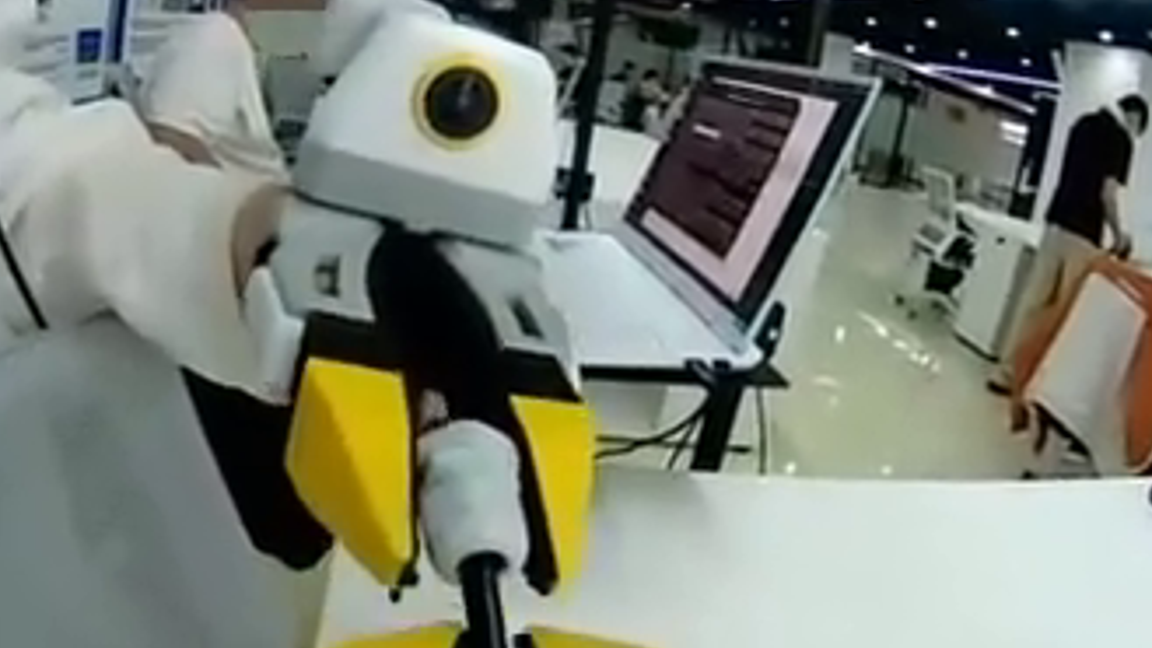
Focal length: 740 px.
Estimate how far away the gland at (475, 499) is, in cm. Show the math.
Real size: about 2.0 cm
Edge pixels: (419, 506), (520, 494)
Size in pixels = sqrt((520 - 419)^2 + (506 - 494)^2) = 102 px
Distance = focal length * real size / size in pixels = 740 * 2.0 / 102 = 14.5 cm
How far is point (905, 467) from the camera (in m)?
2.256
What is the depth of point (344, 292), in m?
0.185
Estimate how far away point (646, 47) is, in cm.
437.4
